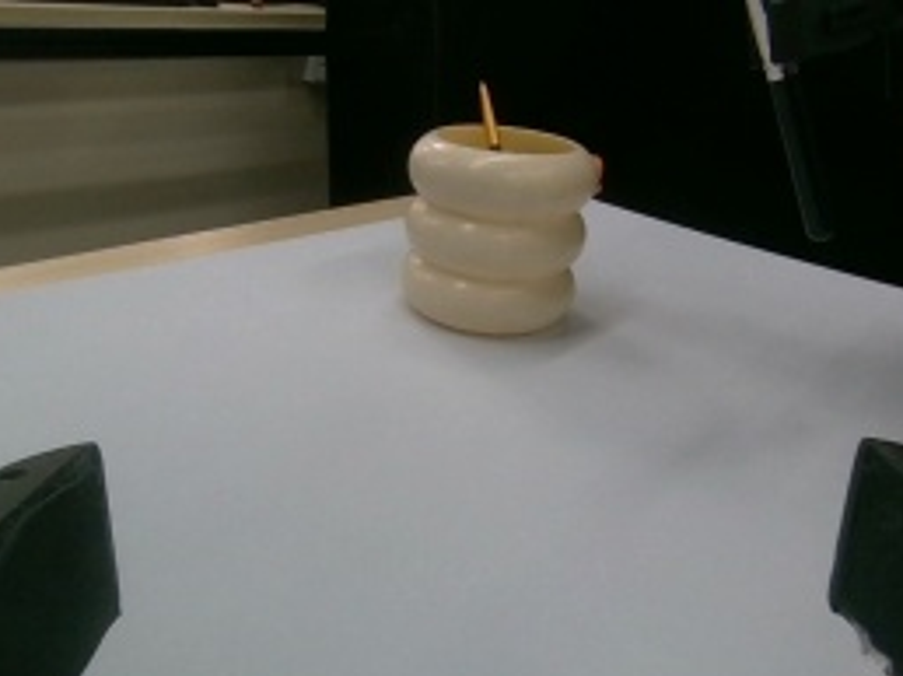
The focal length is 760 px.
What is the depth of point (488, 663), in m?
0.225
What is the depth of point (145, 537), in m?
0.262
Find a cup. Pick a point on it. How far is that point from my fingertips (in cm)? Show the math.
Where the fingertips would meet: pixel (460, 471), depth ≈ 11.4 cm
Cup: pixel (495, 225), depth ≈ 39.4 cm
Forward = object depth − fingertip depth = 39.4 − 11.4 = 28.0 cm
Right of the fingertips ≈ 4.2 cm
Down from the fingertips ≈ -10.9 cm
Straight-line distance = √(forward² + right² + down²) = √(28.0² + 4.2² + (-10.9)²) = 30.3 cm
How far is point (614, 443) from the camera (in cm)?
33.8
